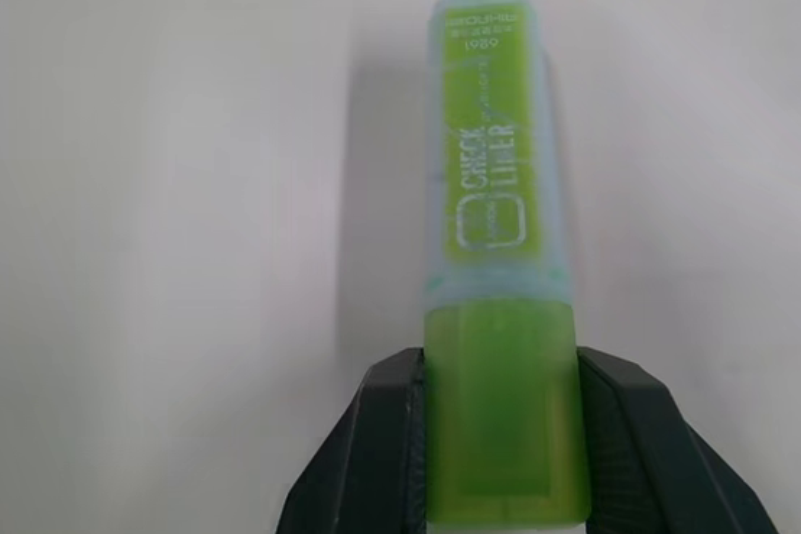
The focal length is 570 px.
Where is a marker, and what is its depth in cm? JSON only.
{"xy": [505, 421], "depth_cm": 8.0}
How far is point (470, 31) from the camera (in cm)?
10.6
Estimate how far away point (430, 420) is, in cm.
8.2
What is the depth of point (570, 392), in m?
0.083
